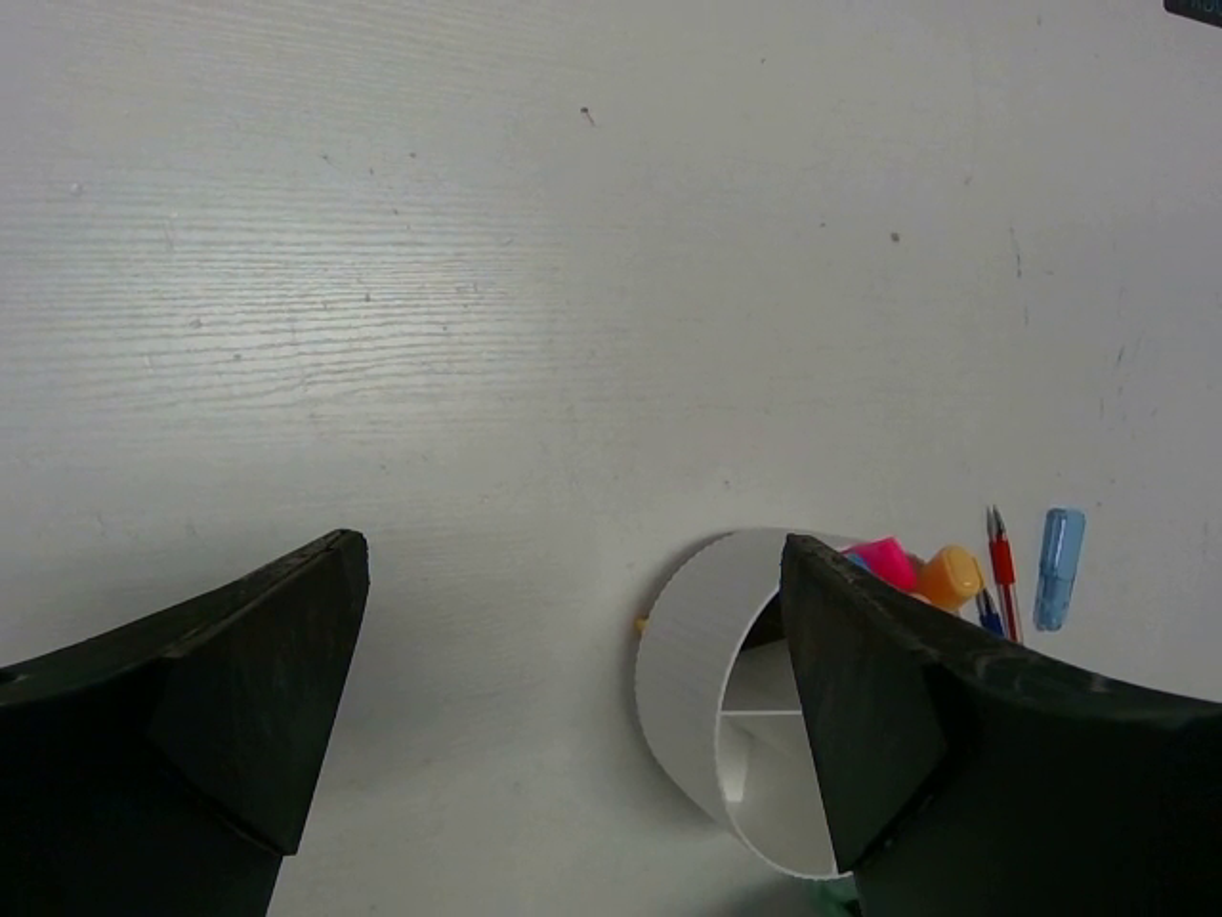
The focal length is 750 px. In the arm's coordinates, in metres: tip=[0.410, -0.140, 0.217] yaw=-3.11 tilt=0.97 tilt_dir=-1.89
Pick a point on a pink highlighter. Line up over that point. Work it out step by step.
Pink highlighter: at (884, 554)
Spot straight below the gripper: (381, 502)
Offset right in the picture ≈ 0.183 m
Offset up in the picture ≈ -0.020 m
Picture right, in the arm's axes = (cos(yaw), sin(yaw)) = (cos(-3.11), sin(-3.11)) = (-1.000, -0.032)
Picture up, in the arm's axes = (-sin(yaw), cos(yaw)) = (0.032, -1.000)
Move = offset right · picture right + offset up · picture up = 0.183 · (-1.000, -0.032) + (-0.020) · (0.032, -1.000) = (-0.184, 0.014) m
New position = tip + move = (0.410, -0.140) + (-0.184, 0.014) = (0.226, -0.126) m
Distance to move = √((-0.184)² + 0.014²) = 0.185 m
Lined up already (within 0.02 m)? 0.185 ≥ 0.02, so no
